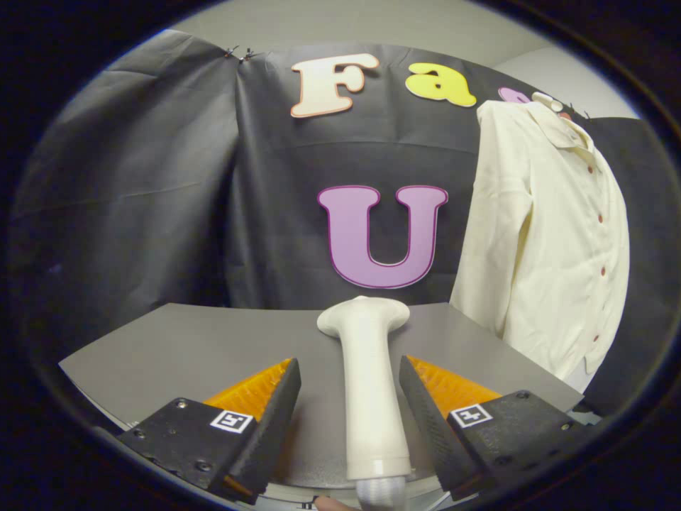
(1) Give the depth of the surface at 474,211 relative to the camera.
A: 38.5 inches
B: 16.6 inches
C: 25.3 inches
D: 10.9 inches
Solution: D
(2) the depth at the surface at 406,155?
A: 31.4 inches
B: 20.6 inches
Solution: B
(3) What's the distance to the surface at 237,229 from the camera position?
A: 9.9 inches
B: 20.0 inches
Solution: B
(4) Which one is deeper in the image, the surface at 235,187 or the cream button-up shirt seen at 545,234?
A: the cream button-up shirt seen at 545,234
B: the surface at 235,187
Solution: B
(5) Quick one: depth of the surface at 249,196?
A: 20.9 inches
B: 12.2 inches
Solution: A
(6) How far from the camera would you say the white garment steamer seen at 369,383 is?
A: 1.6 inches
B: 5.1 inches
C: 2.9 inches
D: 8.9 inches
Solution: B
(7) From where this photo was taken, how far away is the grey table seen at 177,355?
A: 20.1 inches
B: 7.3 inches
C: 12.1 inches
Solution: B
(8) Quick one: depth of the surface at 465,145?
A: 20.2 inches
B: 33.5 inches
Solution: A
